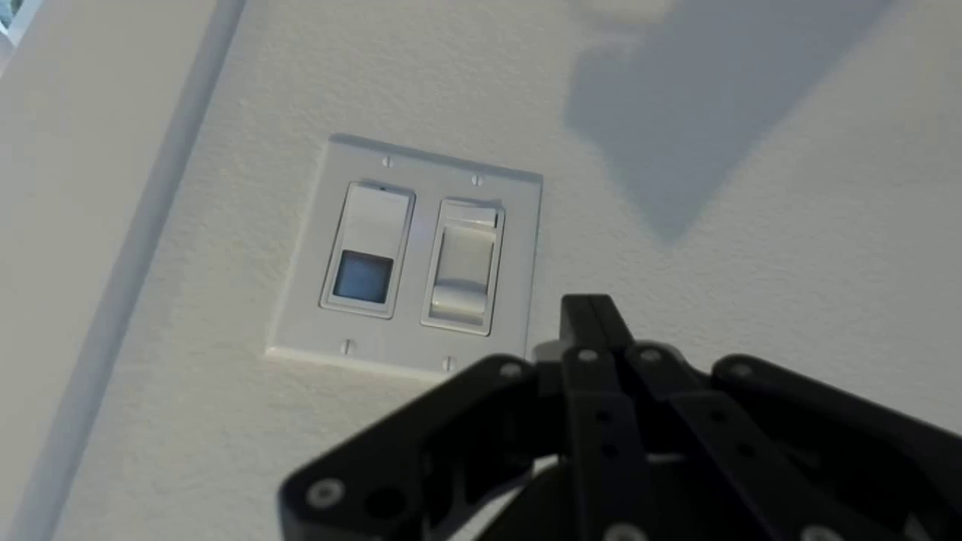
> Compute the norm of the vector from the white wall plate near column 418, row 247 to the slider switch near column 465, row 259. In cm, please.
My estimate is 2.3 centimetres.
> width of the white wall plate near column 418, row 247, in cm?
11.5 centimetres, roughly.
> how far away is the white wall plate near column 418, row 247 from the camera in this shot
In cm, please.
Its depth is about 26.7 centimetres.
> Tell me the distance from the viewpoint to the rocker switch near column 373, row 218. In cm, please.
It's 26.9 centimetres away.
